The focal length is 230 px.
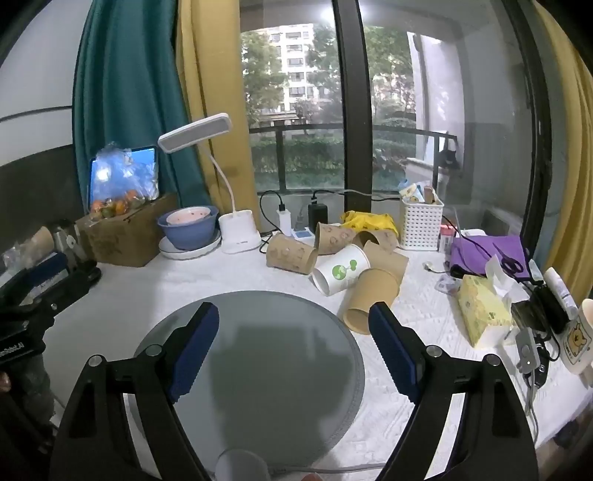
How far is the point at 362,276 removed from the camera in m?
0.314

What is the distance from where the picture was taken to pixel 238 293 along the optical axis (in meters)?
0.386

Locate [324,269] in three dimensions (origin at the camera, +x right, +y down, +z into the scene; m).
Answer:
(0.047, 0.044, 0.360)

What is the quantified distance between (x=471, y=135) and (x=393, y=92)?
0.527 m

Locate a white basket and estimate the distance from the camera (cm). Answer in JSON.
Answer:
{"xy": [421, 221], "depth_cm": 45.3}

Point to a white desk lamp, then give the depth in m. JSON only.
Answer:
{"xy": [237, 229], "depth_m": 0.557}

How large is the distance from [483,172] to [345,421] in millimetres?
1257

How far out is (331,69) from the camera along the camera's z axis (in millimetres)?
551

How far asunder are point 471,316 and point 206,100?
67.0cm

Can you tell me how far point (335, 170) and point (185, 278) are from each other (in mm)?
565

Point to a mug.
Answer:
(578, 340)

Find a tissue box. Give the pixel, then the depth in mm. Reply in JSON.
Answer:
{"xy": [482, 311], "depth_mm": 219}

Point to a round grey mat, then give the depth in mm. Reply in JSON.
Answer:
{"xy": [259, 363], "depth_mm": 250}

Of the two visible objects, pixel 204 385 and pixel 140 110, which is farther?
pixel 140 110

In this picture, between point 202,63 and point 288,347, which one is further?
point 202,63

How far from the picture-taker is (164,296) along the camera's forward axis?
1.222 feet

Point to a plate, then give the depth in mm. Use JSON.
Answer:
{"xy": [191, 253], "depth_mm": 498}

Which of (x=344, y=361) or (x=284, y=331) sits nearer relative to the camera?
(x=344, y=361)

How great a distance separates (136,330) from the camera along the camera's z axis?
0.935 feet

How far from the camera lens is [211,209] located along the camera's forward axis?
57.2cm

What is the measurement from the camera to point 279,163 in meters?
0.716

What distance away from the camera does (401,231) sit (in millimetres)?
500

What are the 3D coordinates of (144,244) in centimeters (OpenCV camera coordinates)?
(-37.3, 0.4, 47.2)
